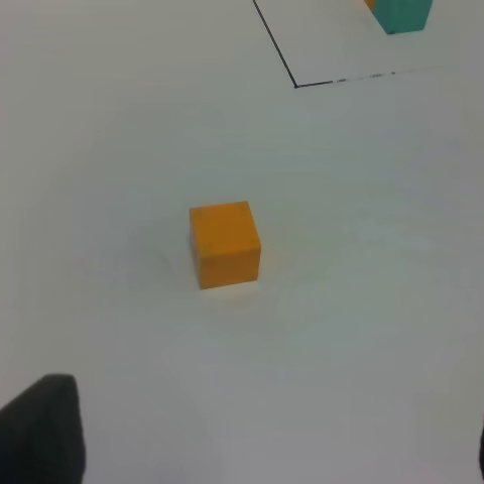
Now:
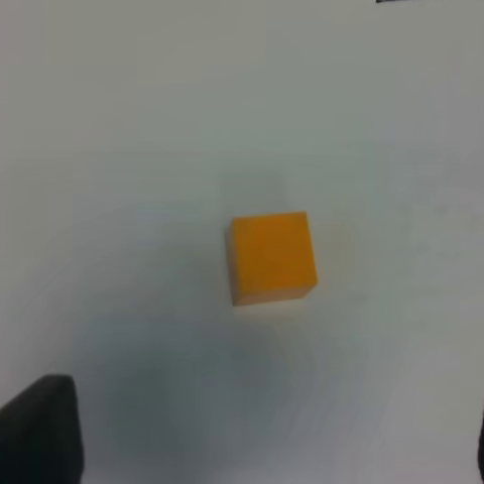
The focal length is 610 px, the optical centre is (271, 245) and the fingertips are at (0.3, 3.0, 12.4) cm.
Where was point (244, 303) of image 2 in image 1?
[207, 286]
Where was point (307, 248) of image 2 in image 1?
[250, 224]
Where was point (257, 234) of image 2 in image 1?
[209, 218]
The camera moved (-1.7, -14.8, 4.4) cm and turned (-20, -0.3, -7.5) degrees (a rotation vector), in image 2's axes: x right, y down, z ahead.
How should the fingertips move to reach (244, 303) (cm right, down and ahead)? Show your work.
Same point in image 1: (207, 286)
Lens distortion: small
Corrected for the turn = (207, 286) rotated by (20, 0.3, 7.5) degrees = (217, 60)
Disparity in y = 60 - 303 = -243 px
Pixels from centre = 60 - 245 = -185 px
Depth = (focal length * move down - pixels from centre * move ahead) / disparity = (610 * (-14.8) - (-185) * 4.4) / (-243) = (-9028 - (-814)) / (-243) = -8214 / (-243) = 33.8 cm
Right of the camera = (x - centre x) * depth / focal length = (244 - 271) * 33.8 / 610 = -1.5 cm
Down from the camera = (y - centre y) * depth / focal length = (303 - 245) * 33.8 / 610 = 3.2 cm
From the fingertips = (right, down, depth) - fingertips = (-1.5, 3.2, 33.8) - (0.3, 3.0, 12.4) = (-1.8, 0.2, 21.4) cm
Between the fingers? no
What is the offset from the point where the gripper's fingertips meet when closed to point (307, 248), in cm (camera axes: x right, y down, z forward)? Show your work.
Same point in image 1: (250, 224)
Lens distortion: small
Corrected for the turn = (250, 224) rotated by (20, 0.3, 7.5) degrees = (270, -3)
Disparity in y = -3 - 248 = -251 px
Pixels from centre = -3 - 245 = -248 px
Depth = (focal length * move down - pixels from centre * move ahead) / disparity = (610 * (-14.8) - (-248) * 4.4) / (-251) = (-9028 - (-1091.2)) / (-251) = -7936.8 / (-251) = 31.6 cm
Right of the camera = (x - centre x) * depth / focal length = (307 - 271) * 31.6 / 610 = 1.9 cm
Down from the camera = (y - centre y) * depth / focal length = (248 - 245) * 31.6 / 610 = 0.2 cm
From the fingertips = (right, down, depth) - fingertips = (1.9, 0.2, 31.6) - (0.3, 3.0, 12.4) = (1.6, -2.8, 19.2) cm
Between the fingers? no
